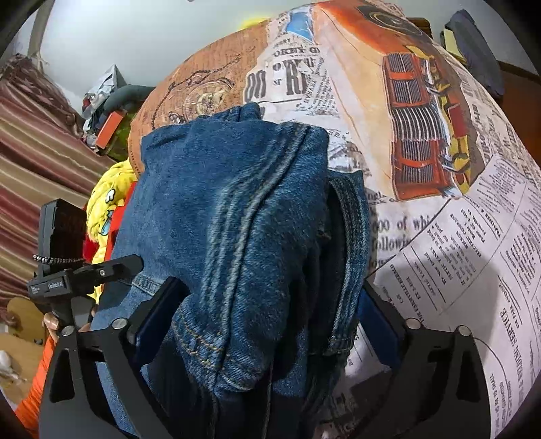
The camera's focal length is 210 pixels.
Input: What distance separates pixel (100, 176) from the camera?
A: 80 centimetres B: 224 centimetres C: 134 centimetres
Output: C
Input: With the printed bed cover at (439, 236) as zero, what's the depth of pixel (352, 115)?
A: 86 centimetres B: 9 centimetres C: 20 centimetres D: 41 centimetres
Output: B
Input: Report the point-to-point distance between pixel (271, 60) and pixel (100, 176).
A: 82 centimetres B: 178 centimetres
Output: B
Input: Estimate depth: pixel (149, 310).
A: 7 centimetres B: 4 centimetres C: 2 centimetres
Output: A
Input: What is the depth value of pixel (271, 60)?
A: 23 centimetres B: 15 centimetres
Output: A
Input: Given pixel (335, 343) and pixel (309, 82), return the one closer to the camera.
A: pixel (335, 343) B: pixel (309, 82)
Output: A
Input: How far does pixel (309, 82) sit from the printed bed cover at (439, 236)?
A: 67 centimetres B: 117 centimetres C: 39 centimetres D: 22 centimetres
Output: D
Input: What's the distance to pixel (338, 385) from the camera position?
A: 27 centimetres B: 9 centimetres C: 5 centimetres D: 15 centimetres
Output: B
